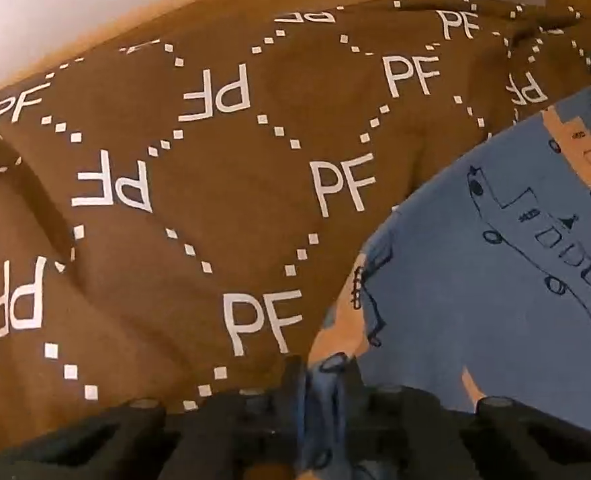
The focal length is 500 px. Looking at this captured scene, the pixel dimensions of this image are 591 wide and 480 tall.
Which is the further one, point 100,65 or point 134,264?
point 100,65

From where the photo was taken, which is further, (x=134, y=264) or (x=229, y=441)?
(x=134, y=264)

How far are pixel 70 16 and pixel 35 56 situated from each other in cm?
4.1

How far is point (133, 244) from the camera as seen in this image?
17.2cm

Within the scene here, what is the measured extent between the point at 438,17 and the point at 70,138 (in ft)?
0.674

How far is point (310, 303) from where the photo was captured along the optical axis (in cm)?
18.3

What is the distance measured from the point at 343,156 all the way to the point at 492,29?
0.138 metres

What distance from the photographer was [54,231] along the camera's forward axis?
0.162m

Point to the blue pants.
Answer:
(549,266)

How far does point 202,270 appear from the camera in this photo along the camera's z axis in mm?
178

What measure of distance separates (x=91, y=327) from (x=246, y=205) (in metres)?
0.075

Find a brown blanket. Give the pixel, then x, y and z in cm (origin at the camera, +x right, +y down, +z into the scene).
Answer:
(179, 199), at (-4.4, -1.5, 18.7)

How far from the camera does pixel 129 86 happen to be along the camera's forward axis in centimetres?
20.2

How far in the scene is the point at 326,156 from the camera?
0.680ft

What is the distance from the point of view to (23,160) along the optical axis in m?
0.170

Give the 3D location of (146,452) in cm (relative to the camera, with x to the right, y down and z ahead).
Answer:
(-2.5, 3.6, 7.7)

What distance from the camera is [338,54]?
0.225 m

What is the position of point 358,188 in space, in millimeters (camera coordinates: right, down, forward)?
(26, -21, 205)

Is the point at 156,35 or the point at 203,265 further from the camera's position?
the point at 156,35
